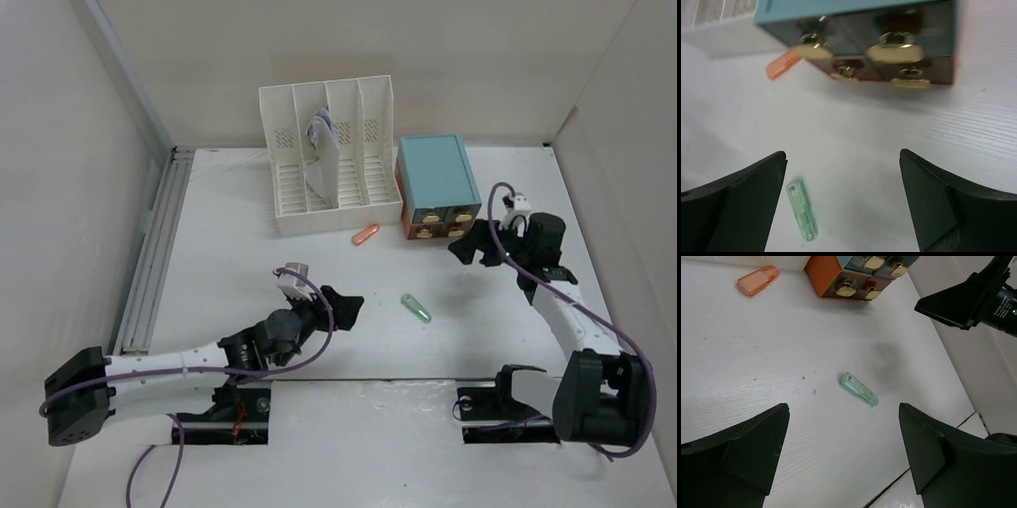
pixel (963, 392) depth (from camera) (inches)	26.0
measured distance pixel (936, 494) to the orange-sided box near (859, 277) (inches)	15.2
closest between the orange-sided box near (859, 277) and the orange stick near (758, 280)	orange stick
point-to-point distance the green stick near (858, 389)–pixel (998, 434) (inches)	11.2
